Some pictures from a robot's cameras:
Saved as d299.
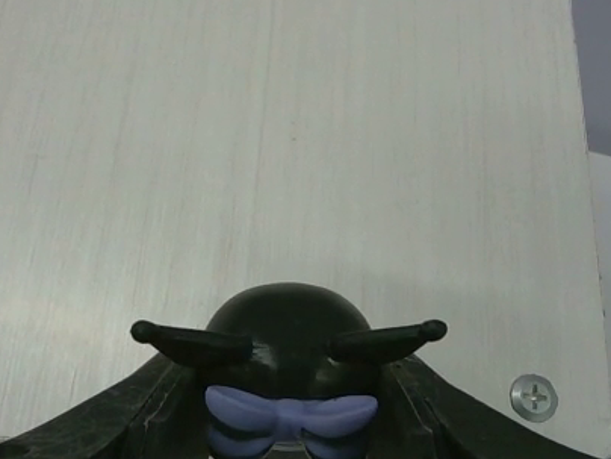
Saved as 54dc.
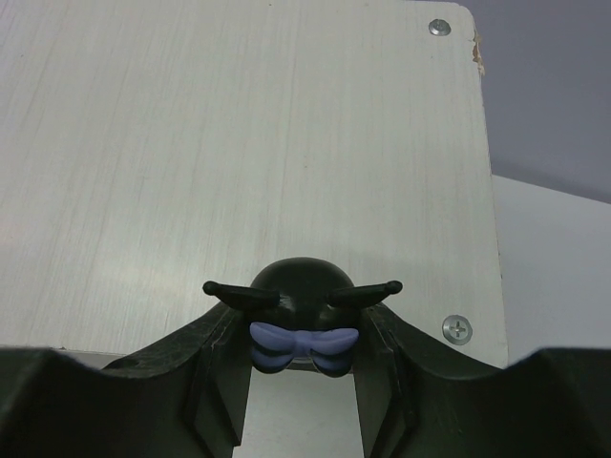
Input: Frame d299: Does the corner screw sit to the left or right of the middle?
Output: right
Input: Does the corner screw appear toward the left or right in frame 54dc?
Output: right
